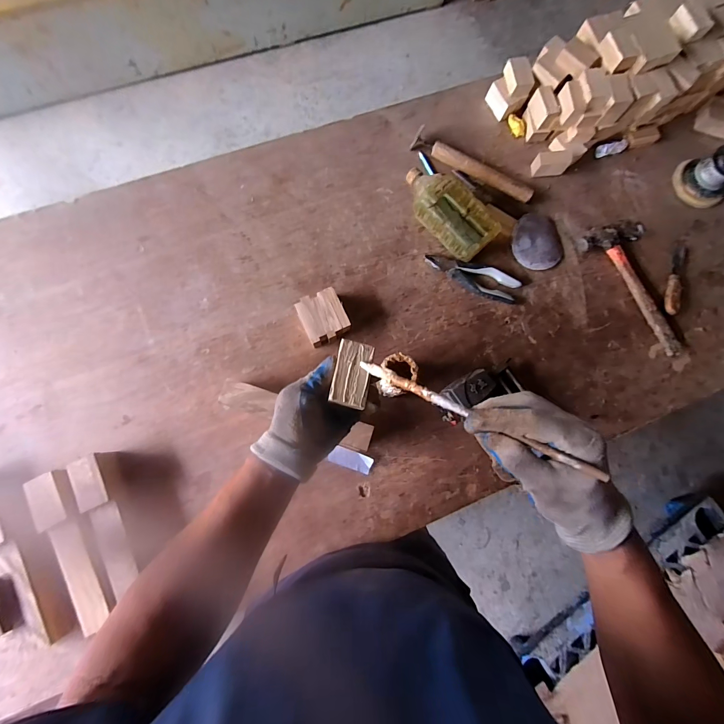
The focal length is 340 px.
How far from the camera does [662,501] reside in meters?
1.342

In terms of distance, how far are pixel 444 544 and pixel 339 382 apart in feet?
3.739

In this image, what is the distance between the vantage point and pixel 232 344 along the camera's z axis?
65.1cm

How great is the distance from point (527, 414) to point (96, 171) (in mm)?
1864

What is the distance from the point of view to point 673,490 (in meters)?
1.356

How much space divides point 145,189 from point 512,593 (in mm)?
1678

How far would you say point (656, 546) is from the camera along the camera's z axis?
123.6cm

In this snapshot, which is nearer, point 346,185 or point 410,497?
point 410,497

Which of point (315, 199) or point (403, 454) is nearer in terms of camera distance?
point (403, 454)

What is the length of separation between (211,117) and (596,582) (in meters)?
1.971

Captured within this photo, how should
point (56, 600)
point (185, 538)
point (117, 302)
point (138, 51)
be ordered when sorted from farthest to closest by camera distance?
point (138, 51) > point (117, 302) > point (56, 600) > point (185, 538)

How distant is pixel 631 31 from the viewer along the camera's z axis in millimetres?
642

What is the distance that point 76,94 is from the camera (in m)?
1.456

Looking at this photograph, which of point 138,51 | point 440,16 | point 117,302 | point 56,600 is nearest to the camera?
point 56,600

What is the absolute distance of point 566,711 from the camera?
42.48 inches

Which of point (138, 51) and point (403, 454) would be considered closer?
point (403, 454)

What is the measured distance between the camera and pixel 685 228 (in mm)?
745

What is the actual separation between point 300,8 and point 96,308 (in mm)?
1627

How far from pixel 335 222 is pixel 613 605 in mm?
695

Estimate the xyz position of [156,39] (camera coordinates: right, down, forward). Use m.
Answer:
(-0.821, -1.290, 1.373)

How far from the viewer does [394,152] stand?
0.729 metres

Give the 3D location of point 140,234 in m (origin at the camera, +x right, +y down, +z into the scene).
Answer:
(-0.428, -0.246, 0.664)

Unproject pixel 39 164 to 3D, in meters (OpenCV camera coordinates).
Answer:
(-1.322, -0.812, 1.409)
